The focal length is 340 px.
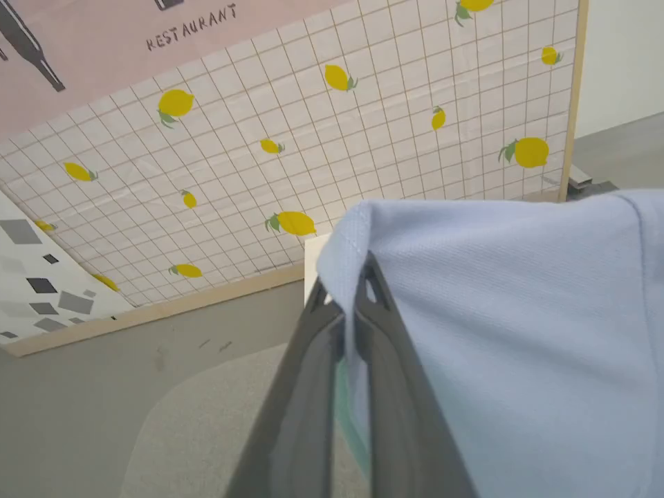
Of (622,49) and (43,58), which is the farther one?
(622,49)

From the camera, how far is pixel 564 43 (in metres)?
0.629

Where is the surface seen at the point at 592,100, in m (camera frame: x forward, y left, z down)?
(0.899, -0.731, -0.417)

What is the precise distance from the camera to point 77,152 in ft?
2.318

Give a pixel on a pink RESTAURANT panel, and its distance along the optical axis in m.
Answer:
(104,42), 0.577 m

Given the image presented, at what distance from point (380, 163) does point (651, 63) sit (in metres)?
0.808

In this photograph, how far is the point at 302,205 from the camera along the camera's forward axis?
2.754ft

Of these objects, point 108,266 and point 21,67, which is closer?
point 21,67

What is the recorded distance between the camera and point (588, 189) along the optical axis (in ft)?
2.953

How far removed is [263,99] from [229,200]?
25.9 centimetres

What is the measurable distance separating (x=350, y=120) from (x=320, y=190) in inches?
7.22

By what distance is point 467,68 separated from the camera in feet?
2.137

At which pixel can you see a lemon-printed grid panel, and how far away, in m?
[381,104], 0.690 m

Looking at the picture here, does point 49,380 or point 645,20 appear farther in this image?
point 49,380

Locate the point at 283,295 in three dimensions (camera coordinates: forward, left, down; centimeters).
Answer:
(100.1, 14.2, 13.5)

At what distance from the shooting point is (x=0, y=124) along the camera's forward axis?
2.142ft

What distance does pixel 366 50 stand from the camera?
61.9cm

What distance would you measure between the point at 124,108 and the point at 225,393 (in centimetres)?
58.4

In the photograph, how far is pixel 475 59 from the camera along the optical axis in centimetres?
64.2
